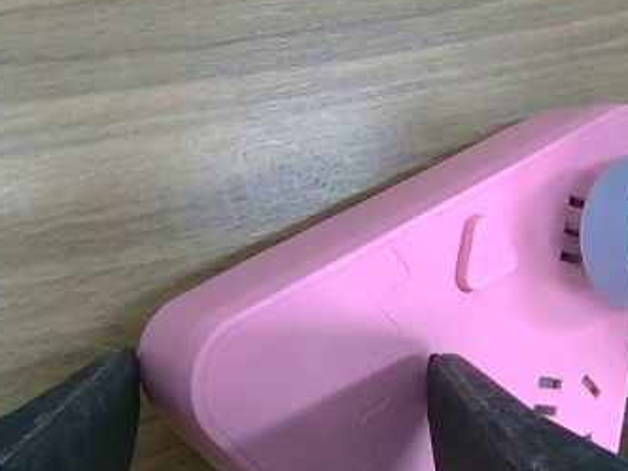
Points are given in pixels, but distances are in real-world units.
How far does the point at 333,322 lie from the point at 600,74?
0.125 meters

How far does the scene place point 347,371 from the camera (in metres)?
0.139

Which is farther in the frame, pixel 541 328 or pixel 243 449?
pixel 541 328

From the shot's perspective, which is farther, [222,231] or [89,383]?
[222,231]

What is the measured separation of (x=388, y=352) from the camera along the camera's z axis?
0.143 metres

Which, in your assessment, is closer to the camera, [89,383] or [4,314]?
[89,383]

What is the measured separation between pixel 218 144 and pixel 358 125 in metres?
0.036

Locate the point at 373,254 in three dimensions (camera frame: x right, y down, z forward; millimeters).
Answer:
(11, 4, 142)

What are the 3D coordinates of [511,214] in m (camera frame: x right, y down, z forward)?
(0.042, -0.004, 0.159)

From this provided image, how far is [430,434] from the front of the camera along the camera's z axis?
15.0cm

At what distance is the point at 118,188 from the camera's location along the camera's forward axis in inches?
6.71

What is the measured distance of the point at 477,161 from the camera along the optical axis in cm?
16.8

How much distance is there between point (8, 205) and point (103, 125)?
0.027m

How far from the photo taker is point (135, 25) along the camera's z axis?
0.173 metres

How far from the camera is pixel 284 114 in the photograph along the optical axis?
18.4cm

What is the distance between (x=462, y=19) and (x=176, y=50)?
77 mm

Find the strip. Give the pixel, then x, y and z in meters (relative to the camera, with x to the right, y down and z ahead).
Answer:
(345,371), at (0.006, 0.026, 0.138)

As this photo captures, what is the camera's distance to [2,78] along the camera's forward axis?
6.42 inches
